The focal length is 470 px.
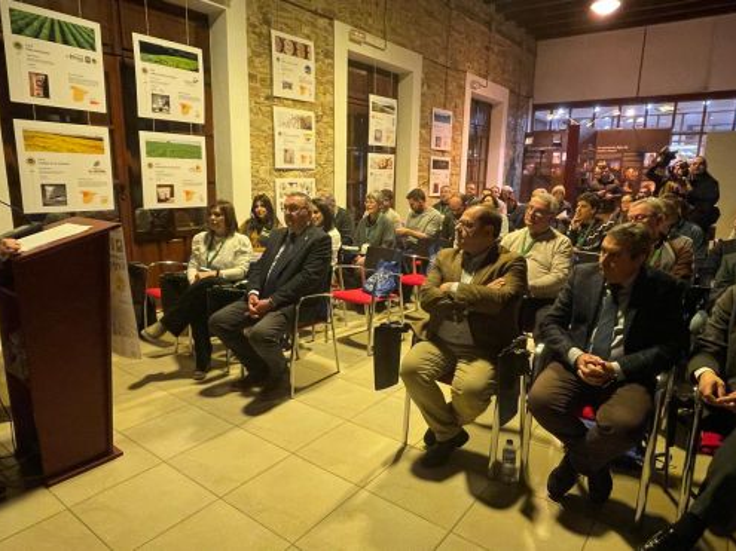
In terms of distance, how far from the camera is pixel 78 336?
2.09 m

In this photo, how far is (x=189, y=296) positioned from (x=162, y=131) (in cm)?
210

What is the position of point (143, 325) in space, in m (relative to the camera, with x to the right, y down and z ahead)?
(-1.98, 0.45, 4.13)

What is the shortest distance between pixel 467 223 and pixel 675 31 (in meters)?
9.89

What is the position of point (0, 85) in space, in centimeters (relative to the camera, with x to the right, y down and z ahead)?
(-278, -144, 352)

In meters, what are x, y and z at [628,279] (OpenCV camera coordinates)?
(1.12, 0.02, 2.05)

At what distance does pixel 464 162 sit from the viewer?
8.98 metres

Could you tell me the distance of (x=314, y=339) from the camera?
4.28m

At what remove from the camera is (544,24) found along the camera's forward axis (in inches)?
385

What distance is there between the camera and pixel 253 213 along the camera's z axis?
4752 millimetres

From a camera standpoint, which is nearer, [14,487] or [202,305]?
[14,487]

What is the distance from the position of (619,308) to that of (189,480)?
2.11 meters

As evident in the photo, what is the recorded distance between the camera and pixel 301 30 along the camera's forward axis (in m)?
5.45

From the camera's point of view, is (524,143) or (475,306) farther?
(524,143)

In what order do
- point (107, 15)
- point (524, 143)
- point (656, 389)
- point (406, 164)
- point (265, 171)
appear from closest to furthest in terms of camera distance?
point (656, 389)
point (107, 15)
point (265, 171)
point (406, 164)
point (524, 143)

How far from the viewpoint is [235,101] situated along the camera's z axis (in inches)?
192

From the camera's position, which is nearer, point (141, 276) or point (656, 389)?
point (656, 389)

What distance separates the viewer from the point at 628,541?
6.20 feet

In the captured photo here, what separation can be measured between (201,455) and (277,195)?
3.65 metres

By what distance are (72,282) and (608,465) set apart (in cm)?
255

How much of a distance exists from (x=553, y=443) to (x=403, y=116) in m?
5.96

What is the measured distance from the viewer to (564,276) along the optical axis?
9.91ft

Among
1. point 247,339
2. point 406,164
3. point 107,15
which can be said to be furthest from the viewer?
point 406,164
